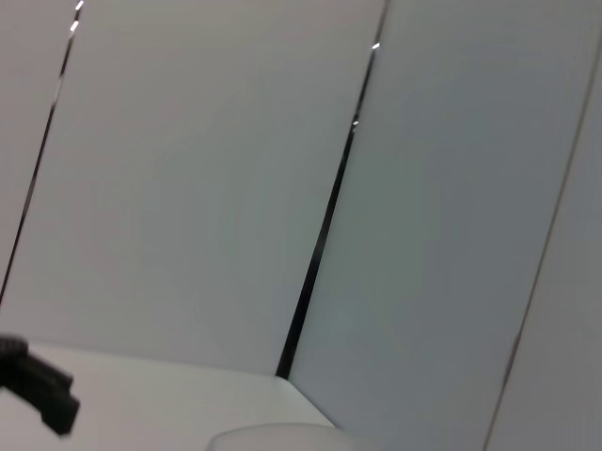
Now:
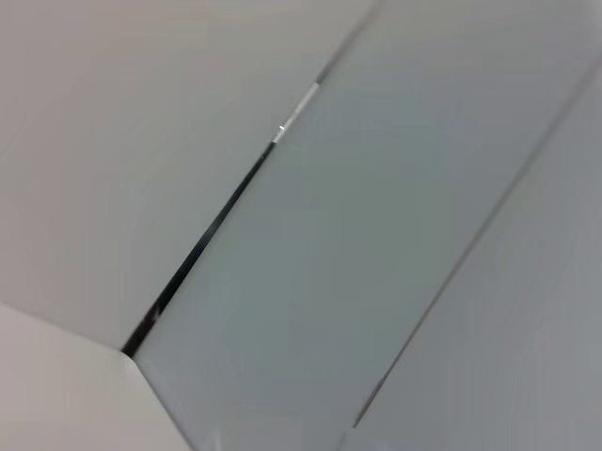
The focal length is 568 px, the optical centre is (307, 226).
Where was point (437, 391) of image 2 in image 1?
[578, 323]
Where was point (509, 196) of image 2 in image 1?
[586, 107]
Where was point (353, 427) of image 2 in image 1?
[507, 384]
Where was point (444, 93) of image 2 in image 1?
[489, 34]
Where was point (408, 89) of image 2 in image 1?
[454, 45]
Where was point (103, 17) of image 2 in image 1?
[163, 97]
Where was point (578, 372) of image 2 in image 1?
out of view
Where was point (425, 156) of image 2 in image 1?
[491, 101]
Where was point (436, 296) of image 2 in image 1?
[546, 231]
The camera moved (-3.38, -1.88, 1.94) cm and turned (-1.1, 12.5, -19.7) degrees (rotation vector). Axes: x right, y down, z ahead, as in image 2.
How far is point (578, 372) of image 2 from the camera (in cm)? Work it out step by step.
Match in image 1: out of view, so can't triangulate
Depth ≈ 43.5 cm
